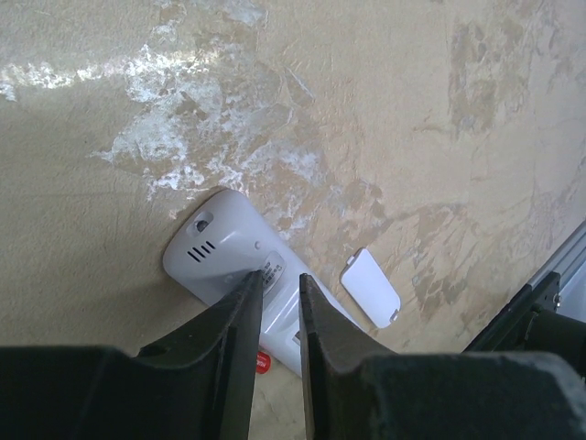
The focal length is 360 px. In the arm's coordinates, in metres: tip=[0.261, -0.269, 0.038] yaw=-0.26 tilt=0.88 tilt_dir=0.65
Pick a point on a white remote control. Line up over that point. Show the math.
White remote control: at (220, 247)
Spot straight below the gripper: (266, 275)
Gap right in the picture ~ -0.022 m
Gap up in the picture ~ 0.016 m
Picture right, in the arm's axes = (cos(yaw), sin(yaw)) = (cos(-0.26), sin(-0.26)) = (0.966, -0.257)
Picture up, in the arm's axes = (-sin(yaw), cos(yaw)) = (0.257, 0.966)
Move = gap right * picture right + gap up * picture up = -0.022 * (0.966, -0.257) + 0.016 * (0.257, 0.966) = (-0.017, 0.021) m
New position = tip + move = (0.261, -0.269) + (-0.017, 0.021) = (0.244, -0.248) m
Length of the move = sqrt((-0.017)**2 + 0.021**2) = 0.027 m
Lined up before the move (within 0.02 m)? 0.027 >= 0.02, so no
